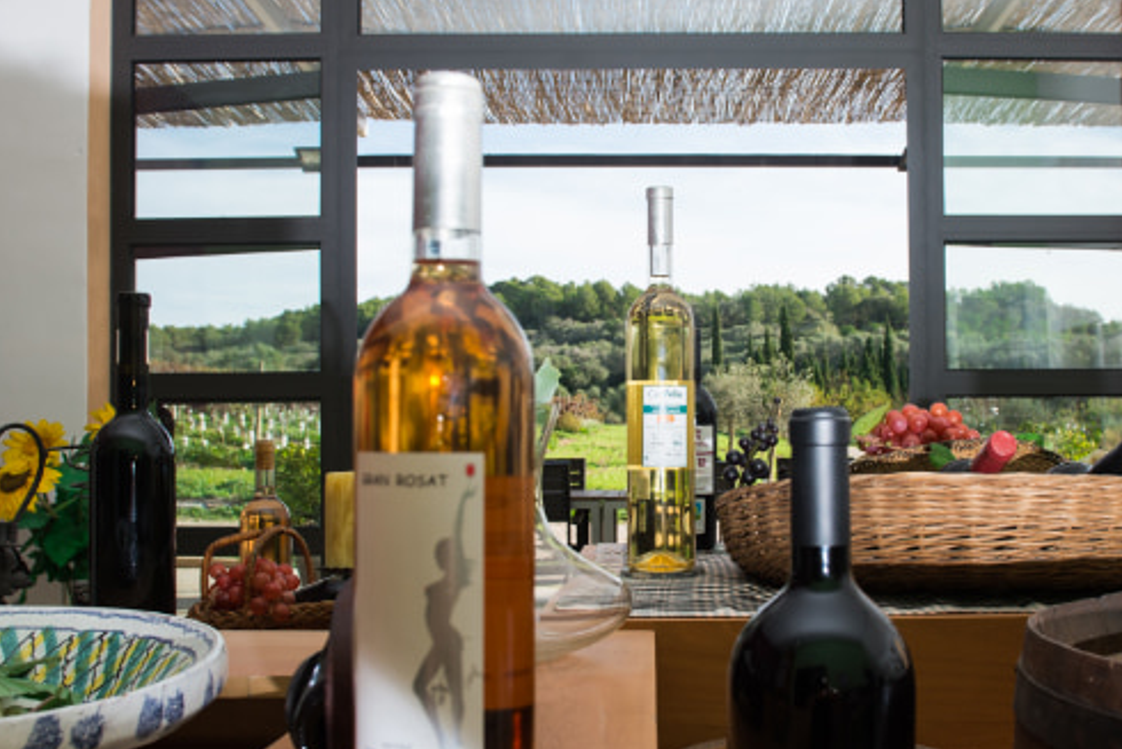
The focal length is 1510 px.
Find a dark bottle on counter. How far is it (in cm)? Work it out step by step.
Pixel: (133, 484)
Opposite edges: (131, 292), (133, 608)
Size in pixels = sqrt((133 - 131)^2 + (608 - 292)^2) = 316 px
Physical size: about 26.3 cm
Depth = focal length * physical size / size in pixels = 1510 * 26.3 / 316 = 125.7 cm
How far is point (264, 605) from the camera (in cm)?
136.3
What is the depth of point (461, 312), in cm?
69.9
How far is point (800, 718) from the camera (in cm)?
80.7
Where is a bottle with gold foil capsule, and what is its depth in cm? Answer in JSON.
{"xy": [447, 546], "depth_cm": 68.0}
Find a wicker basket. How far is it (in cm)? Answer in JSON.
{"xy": [1001, 530], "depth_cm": 132.4}
